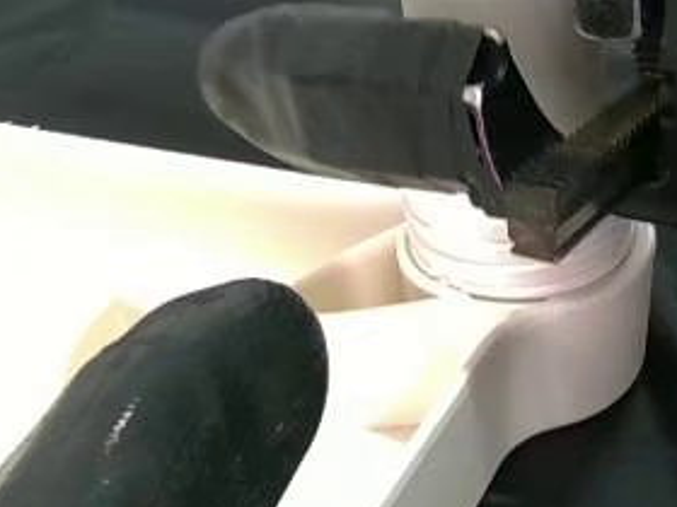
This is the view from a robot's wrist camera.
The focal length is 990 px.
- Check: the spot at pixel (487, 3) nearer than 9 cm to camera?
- no
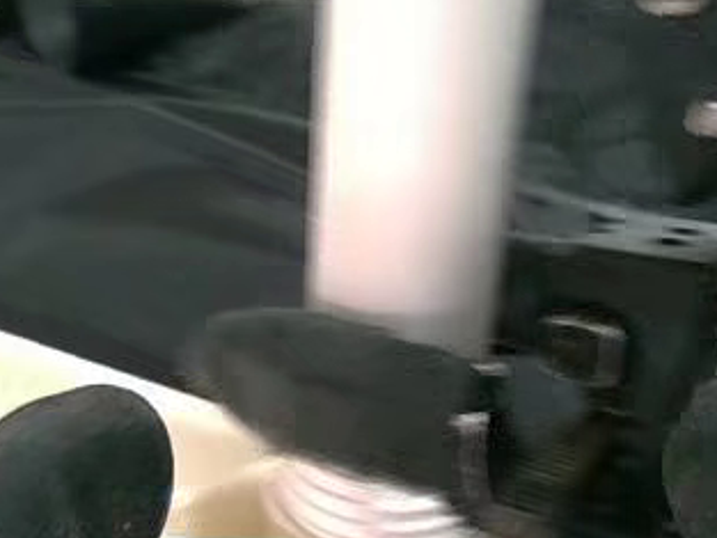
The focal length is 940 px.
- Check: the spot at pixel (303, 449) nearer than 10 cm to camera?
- no
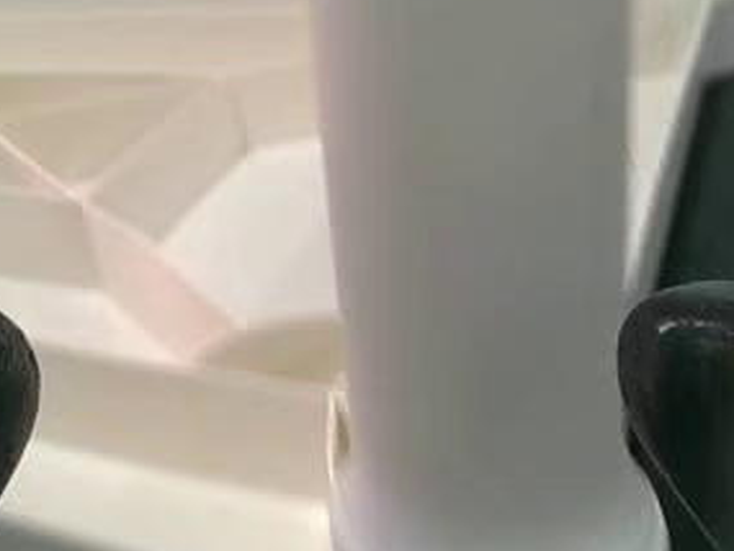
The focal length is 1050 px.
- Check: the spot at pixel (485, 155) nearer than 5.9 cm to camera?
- no
